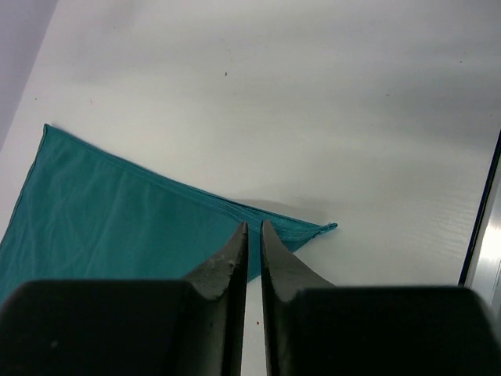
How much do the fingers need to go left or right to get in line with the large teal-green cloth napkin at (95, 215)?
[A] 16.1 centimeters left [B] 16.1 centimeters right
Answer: A
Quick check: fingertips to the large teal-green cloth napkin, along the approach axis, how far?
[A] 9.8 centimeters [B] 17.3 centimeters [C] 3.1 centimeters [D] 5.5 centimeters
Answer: A
